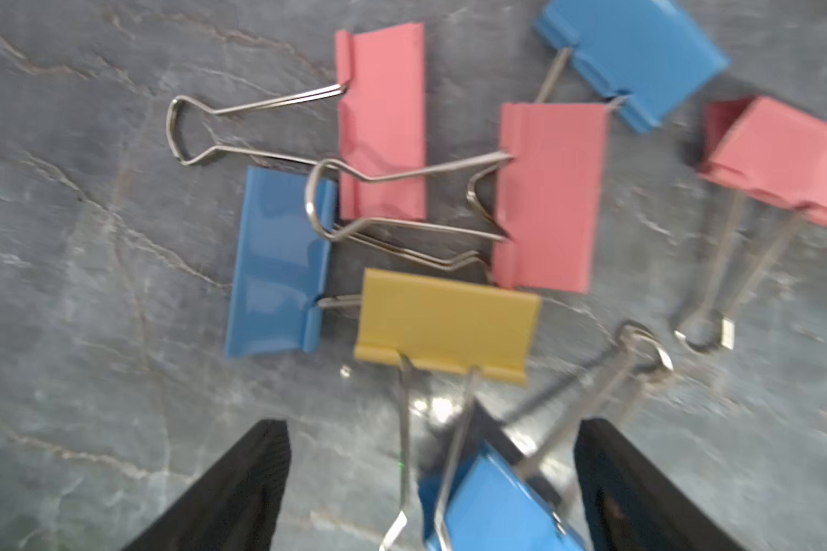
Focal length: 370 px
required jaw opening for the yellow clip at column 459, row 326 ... 1.0 in
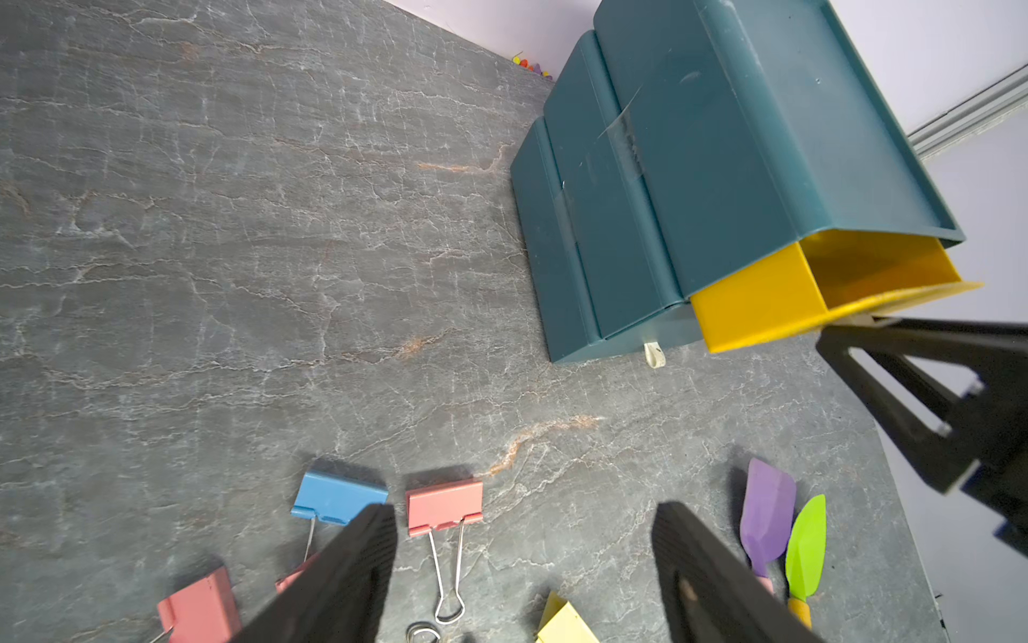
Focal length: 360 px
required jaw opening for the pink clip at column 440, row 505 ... 1.2 in
